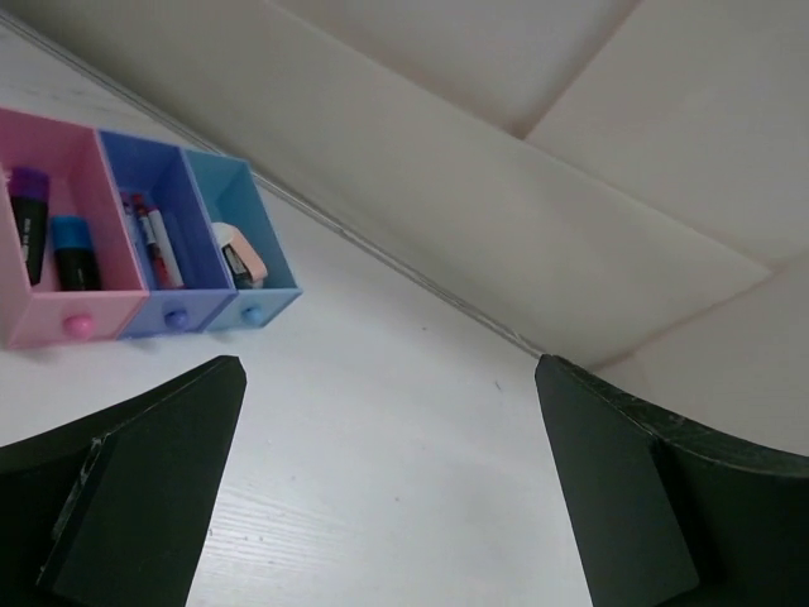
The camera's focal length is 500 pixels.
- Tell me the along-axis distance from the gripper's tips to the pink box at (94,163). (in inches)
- I'd say 10.6 in.
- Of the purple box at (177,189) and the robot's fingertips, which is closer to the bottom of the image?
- The robot's fingertips are nearer the bottom of the image than the purple box at (177,189).
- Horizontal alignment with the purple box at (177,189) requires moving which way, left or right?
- Pretty sure it's left.
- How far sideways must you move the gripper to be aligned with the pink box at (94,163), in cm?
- 25.2 cm to the left or so.
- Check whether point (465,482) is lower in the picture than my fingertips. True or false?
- True.
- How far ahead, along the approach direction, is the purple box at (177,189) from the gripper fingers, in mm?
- Close to 304 mm.
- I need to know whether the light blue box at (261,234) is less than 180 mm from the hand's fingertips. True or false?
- false
